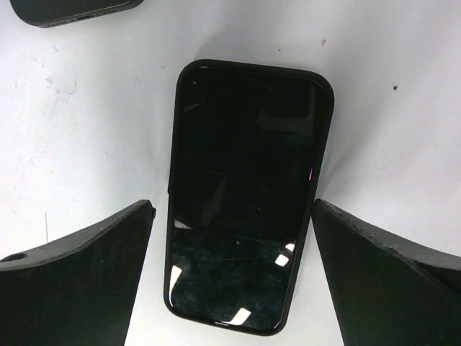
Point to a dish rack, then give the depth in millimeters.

I can't see the dish rack here.

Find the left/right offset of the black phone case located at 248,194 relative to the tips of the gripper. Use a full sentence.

Laterally, the black phone case located at 248,194 lies away from the gripper tips by 10 millimetres to the right.

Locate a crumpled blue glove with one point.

I'd need a view that shows the crumpled blue glove, and this one doesn't.

